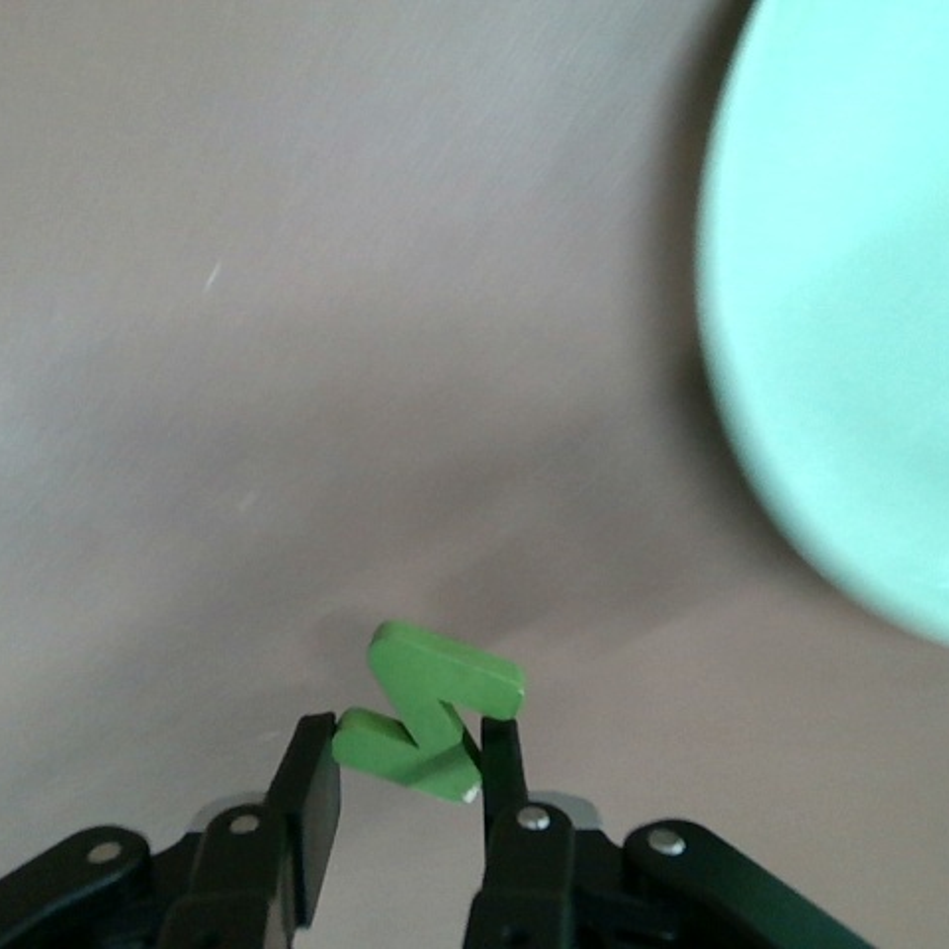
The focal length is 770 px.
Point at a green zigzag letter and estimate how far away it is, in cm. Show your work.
Pixel: (424, 712)
Opposite edges: (403, 783), (458, 643)
Span in the image = sqrt((458 - 403)^2 + (783 - 643)^2) = 150 px
Actual span ≈ 3.0 cm
Depth = focal length * actual span / span in the image = 770 * 3.0 / 150 = 15.4 cm
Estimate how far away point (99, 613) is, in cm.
18.9
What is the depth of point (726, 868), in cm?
10.2
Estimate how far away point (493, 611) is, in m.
0.19
